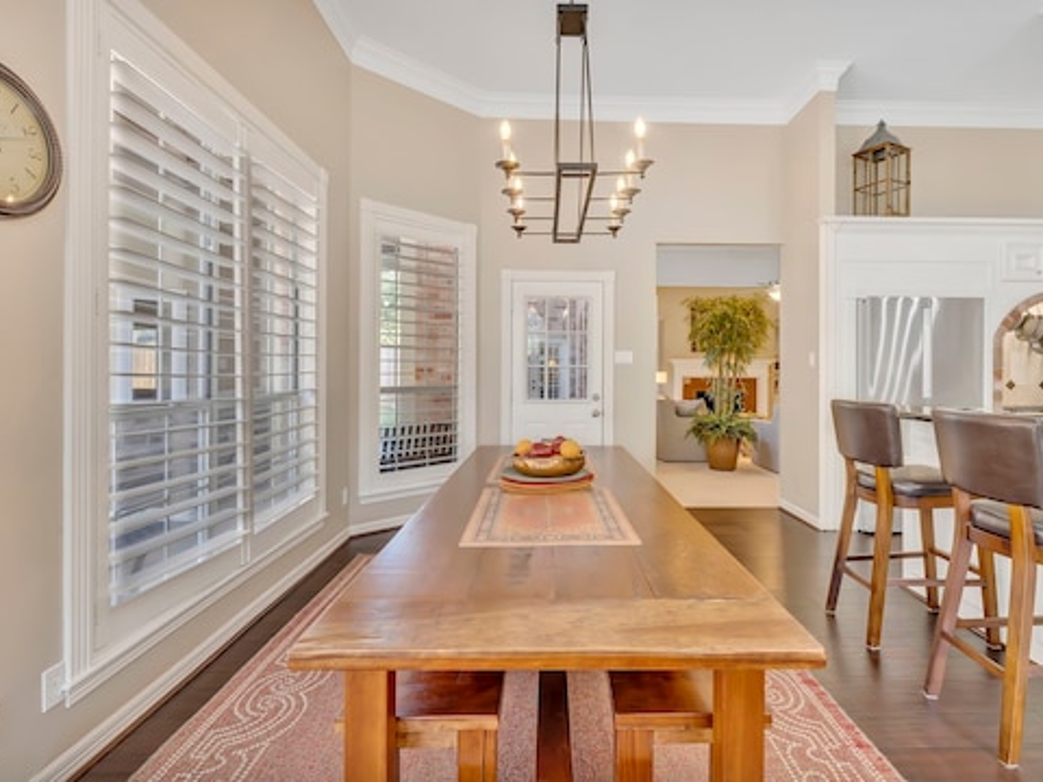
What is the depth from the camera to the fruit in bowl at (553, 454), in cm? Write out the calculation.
Opposite edges: (510, 462), (584, 453)
True size across the view ≈ 27.0 cm
Apparent size = √((584 − 510)² + (462 − 453)²) = 75 px
Focal length ≈ 650 px
Depth = focal length × true size / apparent size = 650 × 27.0 / 75 = 234.0 cm
